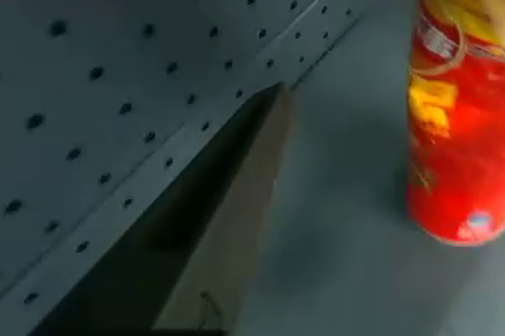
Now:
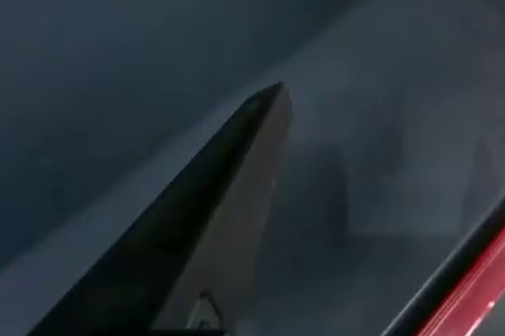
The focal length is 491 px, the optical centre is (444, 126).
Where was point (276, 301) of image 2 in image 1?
out of view
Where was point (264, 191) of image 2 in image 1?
on the gripper
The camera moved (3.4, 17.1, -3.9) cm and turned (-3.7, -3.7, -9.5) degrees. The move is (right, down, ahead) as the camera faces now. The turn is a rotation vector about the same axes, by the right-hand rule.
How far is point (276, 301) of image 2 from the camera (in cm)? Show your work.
Match in image 1: out of view, so can't triangulate
Depth by eye ~ 20.7 cm
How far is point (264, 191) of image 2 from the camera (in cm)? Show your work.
Match in image 1: it moves with the camera, so can't triangulate
Depth by eye ~ 10.8 cm
